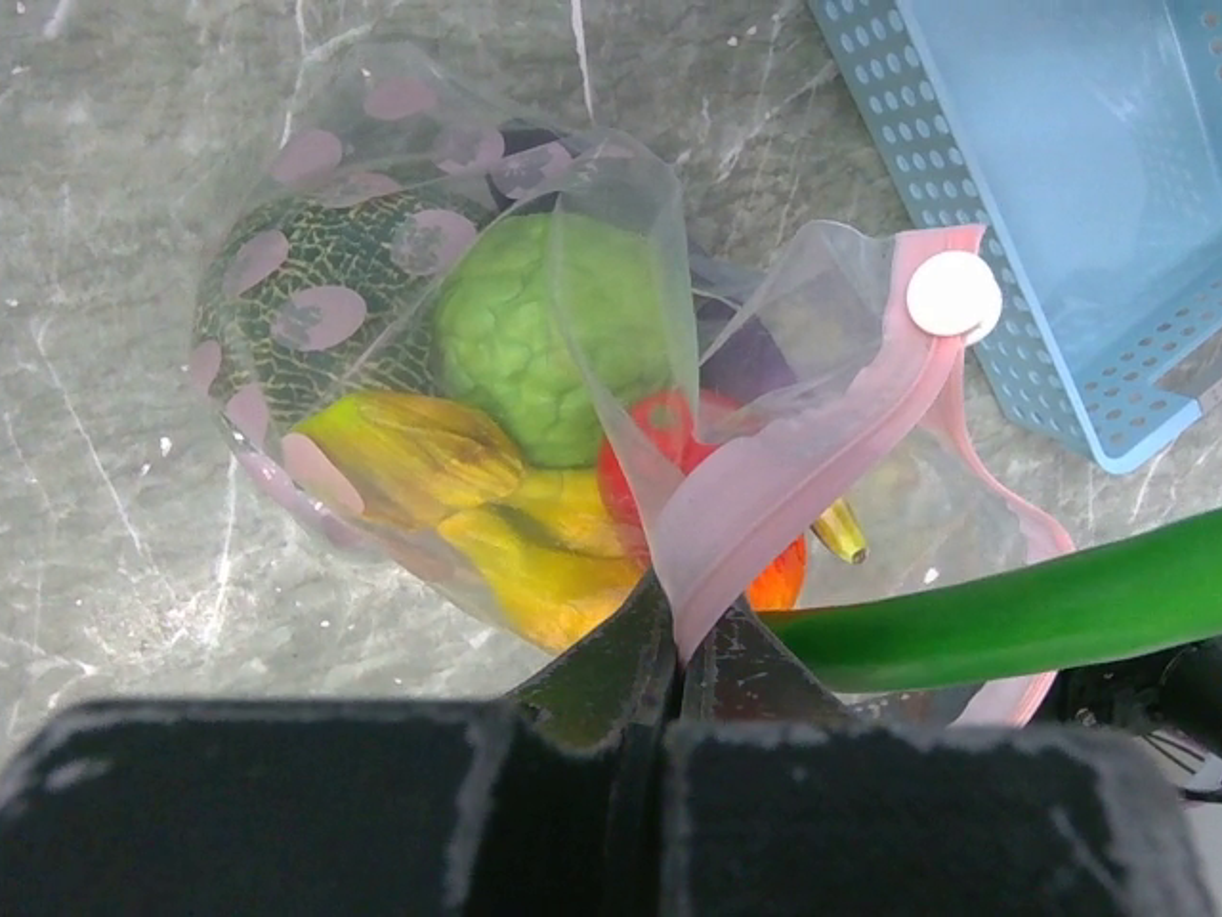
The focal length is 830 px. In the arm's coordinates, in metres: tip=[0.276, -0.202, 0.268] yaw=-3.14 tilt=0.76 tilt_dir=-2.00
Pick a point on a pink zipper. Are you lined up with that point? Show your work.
Pink zipper: pixel (793, 480)
Going straight down, the gripper lands at: (619, 485)
Offset right in the picture ≈ 0.006 m
Offset up in the picture ≈ 0.020 m
Picture right, in the arm's axes = (cos(yaw), sin(yaw)) = (cos(-3.14), sin(-3.14)) = (-1.000, -0.002)
Picture up, in the arm's axes = (-sin(yaw), cos(yaw)) = (0.002, -1.000)
Move = offset right × picture right + offset up × picture up = 0.006 × (-1.000, -0.002) + 0.020 × (0.002, -1.000) = (-0.006, -0.020) m
Goal = tip + move = (0.276, -0.202) + (-0.006, -0.020) = (0.270, -0.222) m
Length of the move = √((-0.006)² + (-0.020)²) = 0.021 m
Lined up (within 0.02 m)? 0.021 ≥ 0.02, so no
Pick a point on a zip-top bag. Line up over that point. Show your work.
Zip-top bag: pixel (403, 115)
Going straight down, the gripper lands at: (619, 485)
Offset right in the picture ≈ -0.043 m
Offset up in the picture ≈ 0.115 m
Picture right, in the arm's axes = (cos(yaw), sin(yaw)) = (cos(-3.14), sin(-3.14)) = (-1.000, -0.002)
Picture up, in the arm's axes = (-sin(yaw), cos(yaw)) = (0.002, -1.000)
Move = offset right × picture right + offset up × picture up = -0.043 × (-1.000, -0.002) + 0.115 × (0.002, -1.000) = (0.043, -0.115) m
Goal = tip + move = (0.276, -0.202) + (0.043, -0.115) = (0.319, -0.317) m
Length of the move = √(0.043² + (-0.115)²) = 0.123 m
Lined up to begin with (within 0.02 m)? 0.123 ≥ 0.02, so no
